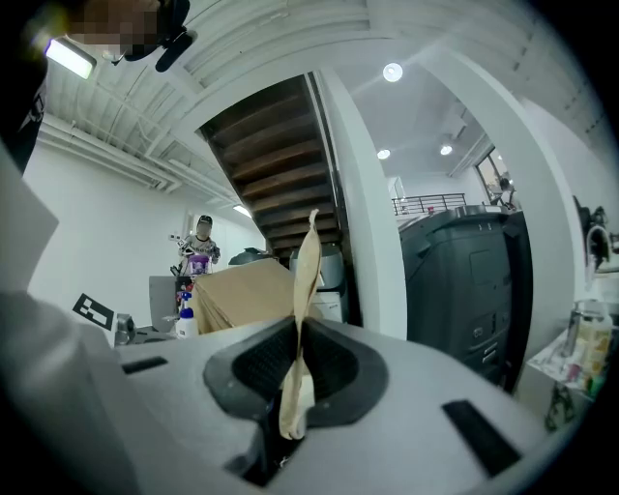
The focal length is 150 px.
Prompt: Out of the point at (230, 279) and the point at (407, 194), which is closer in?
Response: The point at (230, 279).

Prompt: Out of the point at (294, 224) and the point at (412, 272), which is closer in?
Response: The point at (412, 272).

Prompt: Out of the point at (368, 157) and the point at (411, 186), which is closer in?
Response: The point at (368, 157).

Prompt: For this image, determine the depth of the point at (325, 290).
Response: Roughly 1.21 m.

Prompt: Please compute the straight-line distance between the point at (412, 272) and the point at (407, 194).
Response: Roughly 6.79 m.

